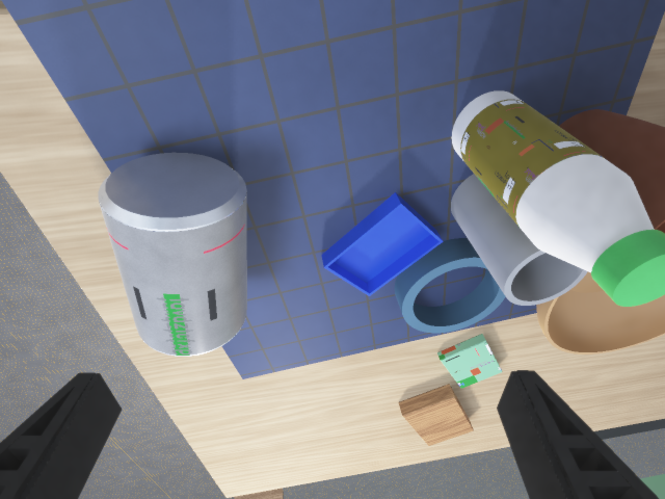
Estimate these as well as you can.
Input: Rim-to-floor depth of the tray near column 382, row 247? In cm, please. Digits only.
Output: 1.3
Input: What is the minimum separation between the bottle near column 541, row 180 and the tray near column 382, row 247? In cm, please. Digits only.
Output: 4.8
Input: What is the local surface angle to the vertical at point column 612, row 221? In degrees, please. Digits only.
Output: 21
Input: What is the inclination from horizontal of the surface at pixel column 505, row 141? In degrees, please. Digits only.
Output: 90
